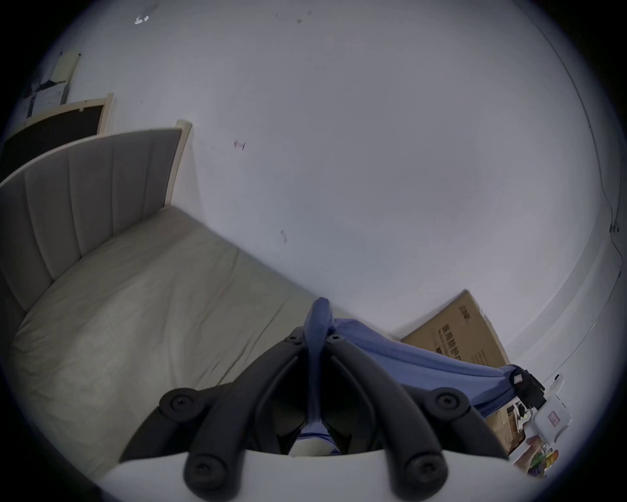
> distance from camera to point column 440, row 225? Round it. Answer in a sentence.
Looking through the camera, point column 440, row 225 is about 64 cm away.
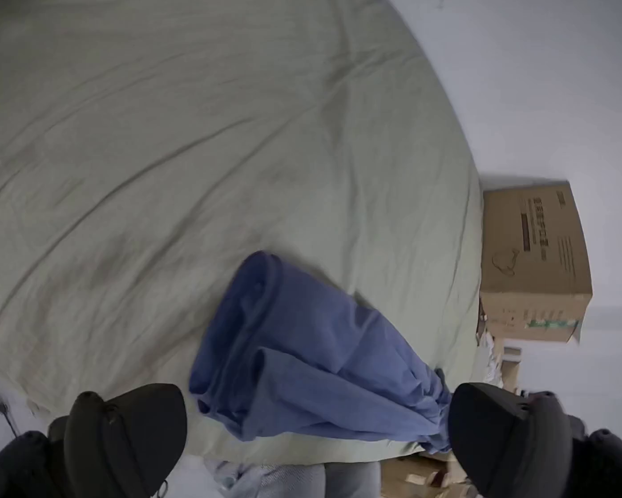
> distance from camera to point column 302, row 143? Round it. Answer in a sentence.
Looking through the camera, point column 302, row 143 is about 22 cm away.
